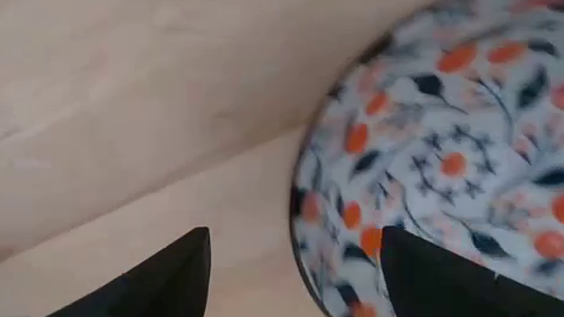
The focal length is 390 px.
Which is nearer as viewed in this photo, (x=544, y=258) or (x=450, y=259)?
(x=450, y=259)

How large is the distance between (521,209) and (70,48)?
0.611ft

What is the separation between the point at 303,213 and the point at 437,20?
0.060 meters

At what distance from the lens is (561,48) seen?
0.117 meters

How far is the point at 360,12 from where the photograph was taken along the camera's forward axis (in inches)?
5.69

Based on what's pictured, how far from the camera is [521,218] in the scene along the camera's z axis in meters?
0.148

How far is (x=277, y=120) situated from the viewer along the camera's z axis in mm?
157

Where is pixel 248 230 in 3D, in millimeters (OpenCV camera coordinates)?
(-15, 33, 172)

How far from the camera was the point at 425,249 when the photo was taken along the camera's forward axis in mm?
89

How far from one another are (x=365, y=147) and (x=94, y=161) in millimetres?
115

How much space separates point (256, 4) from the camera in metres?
0.145

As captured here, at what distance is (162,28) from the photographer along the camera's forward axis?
0.149 metres

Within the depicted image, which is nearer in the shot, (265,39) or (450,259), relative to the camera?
(450,259)

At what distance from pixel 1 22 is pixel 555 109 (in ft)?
0.680

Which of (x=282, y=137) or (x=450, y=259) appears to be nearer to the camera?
(x=450, y=259)

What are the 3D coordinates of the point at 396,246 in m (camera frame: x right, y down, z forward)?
(0.029, 0.022, 0.097)

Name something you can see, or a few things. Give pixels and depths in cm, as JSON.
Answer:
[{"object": "white floral-patterned mini bowl", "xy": [488, 154], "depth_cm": 14.8}]

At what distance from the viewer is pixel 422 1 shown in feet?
0.468
